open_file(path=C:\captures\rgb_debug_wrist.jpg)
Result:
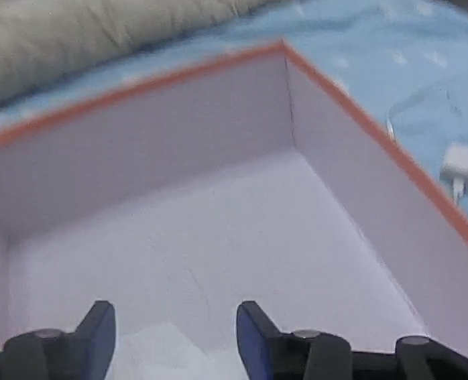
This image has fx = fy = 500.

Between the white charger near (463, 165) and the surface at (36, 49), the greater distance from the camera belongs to the surface at (36, 49).
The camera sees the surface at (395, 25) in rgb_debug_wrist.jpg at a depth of 0.679 m.
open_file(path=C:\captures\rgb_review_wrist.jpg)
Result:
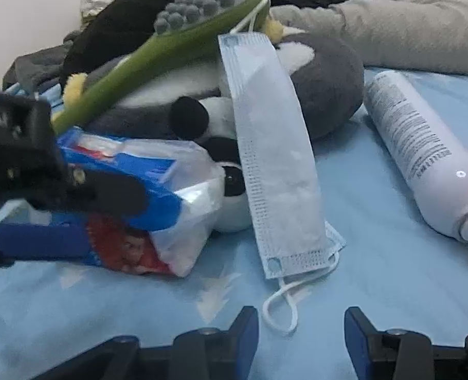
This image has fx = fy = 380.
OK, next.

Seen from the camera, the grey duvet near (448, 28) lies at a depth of 0.457 m.
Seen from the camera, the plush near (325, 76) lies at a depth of 0.325 m.
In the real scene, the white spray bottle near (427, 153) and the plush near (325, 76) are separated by 0.121 m, point to point.
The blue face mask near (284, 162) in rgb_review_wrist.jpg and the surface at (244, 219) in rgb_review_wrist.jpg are 0.049 m apart.
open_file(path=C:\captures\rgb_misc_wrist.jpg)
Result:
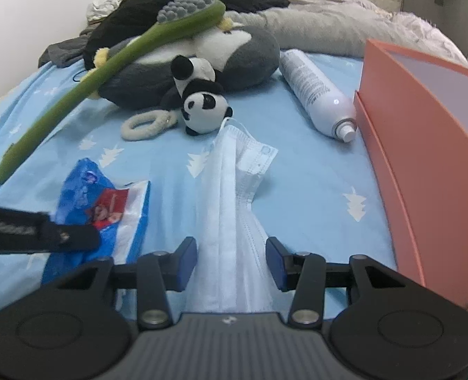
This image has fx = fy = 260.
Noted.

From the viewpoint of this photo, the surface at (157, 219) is 0.224 m away.
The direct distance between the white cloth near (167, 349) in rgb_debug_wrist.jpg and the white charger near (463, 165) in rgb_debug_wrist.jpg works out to 0.309 m.
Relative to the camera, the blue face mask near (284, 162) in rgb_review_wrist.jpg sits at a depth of 0.250 m.
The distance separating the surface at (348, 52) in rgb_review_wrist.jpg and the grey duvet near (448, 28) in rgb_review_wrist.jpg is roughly 0.244 m.
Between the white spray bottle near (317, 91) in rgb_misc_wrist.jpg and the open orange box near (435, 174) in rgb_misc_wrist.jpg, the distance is 0.206 m.
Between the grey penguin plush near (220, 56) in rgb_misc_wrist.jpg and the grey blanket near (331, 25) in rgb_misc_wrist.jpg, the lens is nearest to the grey penguin plush.
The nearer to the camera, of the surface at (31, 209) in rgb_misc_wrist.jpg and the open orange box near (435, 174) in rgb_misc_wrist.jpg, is the open orange box near (435, 174) in rgb_misc_wrist.jpg.
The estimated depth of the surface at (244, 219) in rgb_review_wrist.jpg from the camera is 0.267 m.
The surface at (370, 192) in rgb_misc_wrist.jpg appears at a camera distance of 0.242 m.
